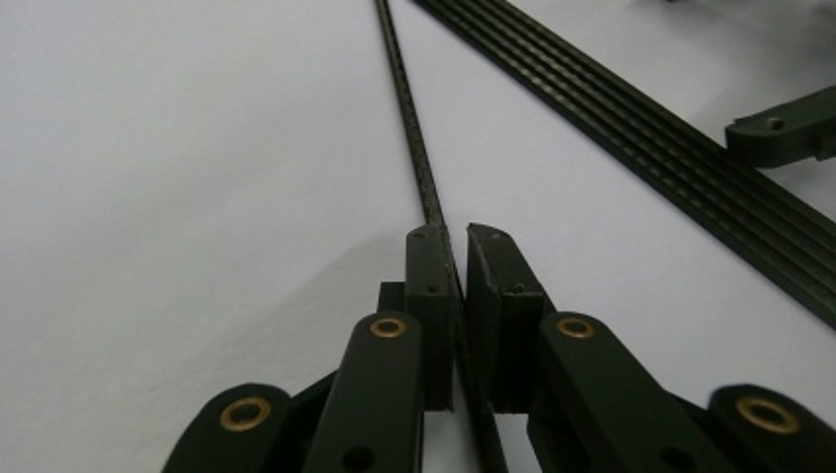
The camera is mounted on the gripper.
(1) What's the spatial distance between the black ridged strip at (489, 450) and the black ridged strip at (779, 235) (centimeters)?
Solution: My estimate is 10.5 centimetres.
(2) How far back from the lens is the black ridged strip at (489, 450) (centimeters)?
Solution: Its depth is about 9.5 centimetres.
